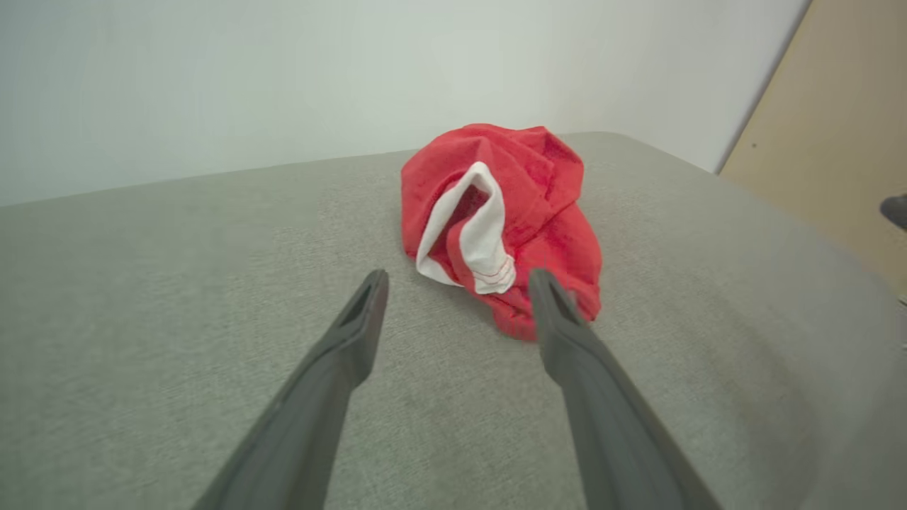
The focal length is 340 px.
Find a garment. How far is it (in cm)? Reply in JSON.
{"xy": [496, 224], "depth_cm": 20.1}
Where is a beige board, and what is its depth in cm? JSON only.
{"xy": [817, 158], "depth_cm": 95.1}
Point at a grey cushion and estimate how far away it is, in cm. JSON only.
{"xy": [178, 280], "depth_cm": 23.3}
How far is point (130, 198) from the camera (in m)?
0.318
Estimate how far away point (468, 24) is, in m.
0.570
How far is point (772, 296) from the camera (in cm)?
30.5
